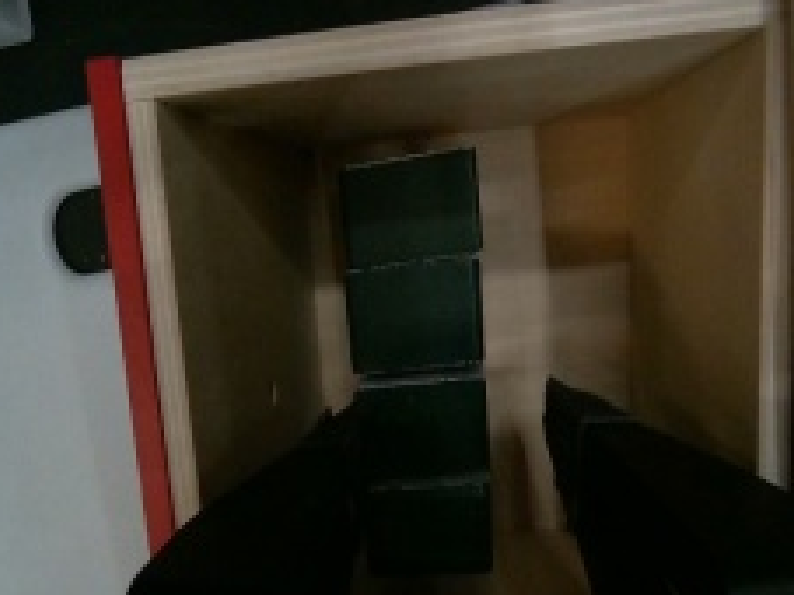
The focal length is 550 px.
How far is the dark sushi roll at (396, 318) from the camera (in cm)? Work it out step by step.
Real span ~ 3.1 cm
Opposite edges: (351, 322), (480, 311)
Span in pixels = sqrt((480 - 351)**2 + (322 - 311)**2) = 129 px
Distance = focal length * real span / span in pixels = 550 * 3.1 / 129 = 13.2 cm
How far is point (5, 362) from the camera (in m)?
0.20
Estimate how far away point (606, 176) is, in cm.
17.7
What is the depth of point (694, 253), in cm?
12.4
